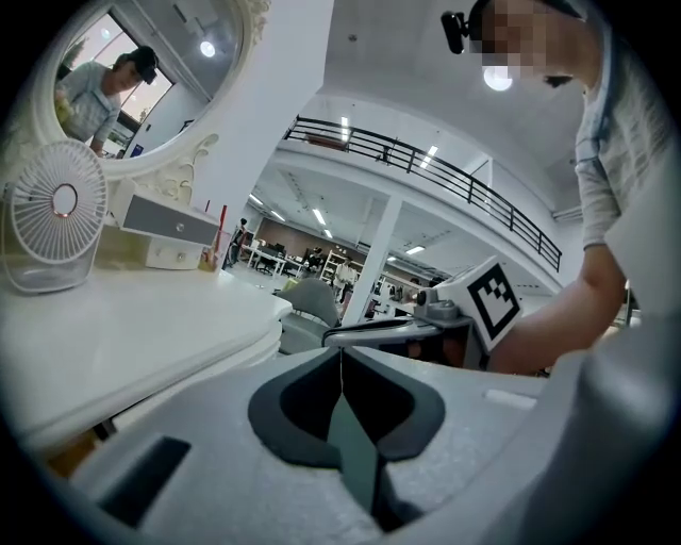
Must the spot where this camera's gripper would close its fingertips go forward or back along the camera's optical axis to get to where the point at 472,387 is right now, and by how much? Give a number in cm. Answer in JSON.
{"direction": "back", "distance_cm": 6.9}

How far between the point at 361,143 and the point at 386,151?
1.792 feet

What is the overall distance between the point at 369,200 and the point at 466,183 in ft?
6.957

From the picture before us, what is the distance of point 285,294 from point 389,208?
2.157 metres

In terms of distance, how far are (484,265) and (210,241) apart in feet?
1.787

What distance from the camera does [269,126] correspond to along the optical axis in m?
0.556

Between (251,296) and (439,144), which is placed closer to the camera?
(251,296)

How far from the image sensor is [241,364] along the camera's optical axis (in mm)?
215

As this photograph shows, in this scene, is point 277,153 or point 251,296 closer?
point 251,296

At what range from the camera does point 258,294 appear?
0.462 meters

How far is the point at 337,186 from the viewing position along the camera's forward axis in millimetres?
2985

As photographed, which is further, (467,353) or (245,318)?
(245,318)

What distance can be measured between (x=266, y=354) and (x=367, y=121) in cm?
496.3

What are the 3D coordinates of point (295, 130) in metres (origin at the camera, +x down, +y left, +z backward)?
(-2.973, 0.973, -2.734)

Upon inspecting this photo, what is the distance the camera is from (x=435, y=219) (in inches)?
102.56

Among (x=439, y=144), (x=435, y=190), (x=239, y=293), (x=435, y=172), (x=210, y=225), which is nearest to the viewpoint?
(x=210, y=225)

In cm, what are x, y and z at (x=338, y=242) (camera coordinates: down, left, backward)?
(-84.6, 6.1, -493.7)

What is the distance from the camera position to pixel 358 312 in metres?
2.482

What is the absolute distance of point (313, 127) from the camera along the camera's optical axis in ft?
8.973

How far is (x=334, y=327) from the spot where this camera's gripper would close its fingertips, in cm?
99.5

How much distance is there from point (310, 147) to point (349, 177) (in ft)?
3.135

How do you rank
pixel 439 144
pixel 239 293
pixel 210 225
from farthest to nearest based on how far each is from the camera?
pixel 439 144, pixel 239 293, pixel 210 225

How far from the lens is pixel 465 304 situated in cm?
11.5

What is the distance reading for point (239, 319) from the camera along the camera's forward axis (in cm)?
28.2

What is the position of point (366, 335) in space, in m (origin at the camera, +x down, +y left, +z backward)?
(0.059, -0.023, -0.135)

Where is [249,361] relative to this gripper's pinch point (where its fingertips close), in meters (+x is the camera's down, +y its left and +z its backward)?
(0.107, 0.167, -0.126)

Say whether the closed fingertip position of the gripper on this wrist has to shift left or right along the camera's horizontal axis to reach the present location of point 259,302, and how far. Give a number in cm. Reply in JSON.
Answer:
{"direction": "left", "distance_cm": 23.2}
